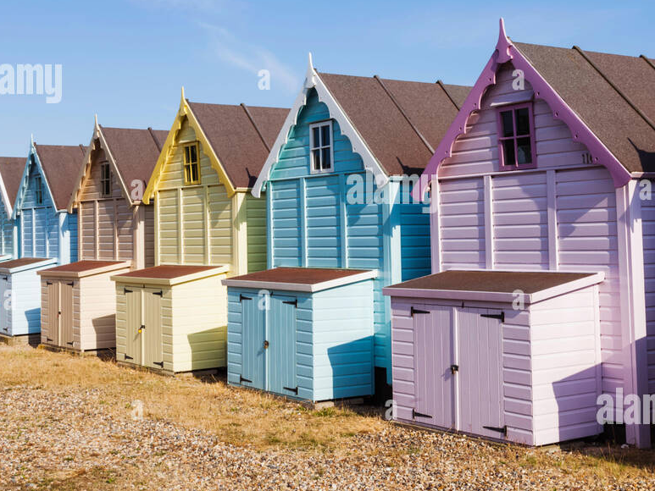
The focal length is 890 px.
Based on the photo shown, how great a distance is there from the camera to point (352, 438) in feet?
48.1

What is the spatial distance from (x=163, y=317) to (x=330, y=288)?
651 cm

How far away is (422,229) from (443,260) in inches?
68.0

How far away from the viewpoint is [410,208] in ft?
58.8

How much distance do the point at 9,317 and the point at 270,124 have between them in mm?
13324

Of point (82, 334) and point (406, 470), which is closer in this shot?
point (406, 470)

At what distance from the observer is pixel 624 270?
519 inches

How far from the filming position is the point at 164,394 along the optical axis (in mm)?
19506

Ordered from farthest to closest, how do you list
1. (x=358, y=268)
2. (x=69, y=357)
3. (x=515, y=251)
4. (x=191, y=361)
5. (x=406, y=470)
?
(x=69, y=357) > (x=191, y=361) > (x=358, y=268) > (x=515, y=251) > (x=406, y=470)

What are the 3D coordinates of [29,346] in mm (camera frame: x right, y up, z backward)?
(-9895, -3363, -30446)

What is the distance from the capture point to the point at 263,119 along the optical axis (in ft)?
80.7

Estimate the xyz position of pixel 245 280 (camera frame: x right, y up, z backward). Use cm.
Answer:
(-178, -76, -1951)

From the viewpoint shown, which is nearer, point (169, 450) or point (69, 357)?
point (169, 450)

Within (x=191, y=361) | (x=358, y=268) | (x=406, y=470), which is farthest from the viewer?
(x=191, y=361)

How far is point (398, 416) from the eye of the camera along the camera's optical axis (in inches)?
614

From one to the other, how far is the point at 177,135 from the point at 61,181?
31.1 feet

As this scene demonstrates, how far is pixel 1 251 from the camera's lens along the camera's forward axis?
37.7 m

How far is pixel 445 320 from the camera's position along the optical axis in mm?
14406

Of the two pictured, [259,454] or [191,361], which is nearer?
[259,454]

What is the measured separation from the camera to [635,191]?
13.2 m

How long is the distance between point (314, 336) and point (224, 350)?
5.90 metres

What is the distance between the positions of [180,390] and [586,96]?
11.0 m

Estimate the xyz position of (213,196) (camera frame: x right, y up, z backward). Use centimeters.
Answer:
(-294, 126, -2320)
